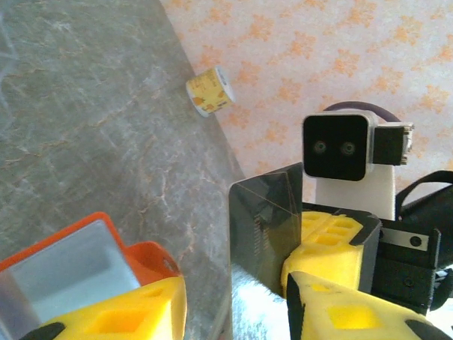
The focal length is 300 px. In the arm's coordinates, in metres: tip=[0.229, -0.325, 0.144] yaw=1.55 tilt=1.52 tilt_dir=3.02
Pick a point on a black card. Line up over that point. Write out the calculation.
Black card: at (262, 216)
Spot straight below the gripper: (239, 288)
Error right in the picture ≈ -0.010 m (measured in the arm's xy plane; from this camera angle, the point appears right of the landing spot)
Error up in the picture ≈ 0.017 m
Picture right, in the arm's axes = (cos(yaw), sin(yaw)) = (cos(1.55), sin(1.55)) = (0.021, 1.000)
Picture up, in the arm's axes = (-sin(yaw), cos(yaw)) = (-1.000, 0.021)
Move = error right × picture right + error up × picture up = -0.010 × (0.021, 1.000) + 0.017 × (-1.000, 0.021) = (-0.017, -0.010) m
Goal = tip + move = (0.229, -0.325) + (-0.017, -0.010) = (0.212, -0.335) m
Length of the move = √((-0.017)² + (-0.010)²) = 0.01972 m
Lined up to begin with (within 0.02 m)? 0.01972 < 0.02, so yes
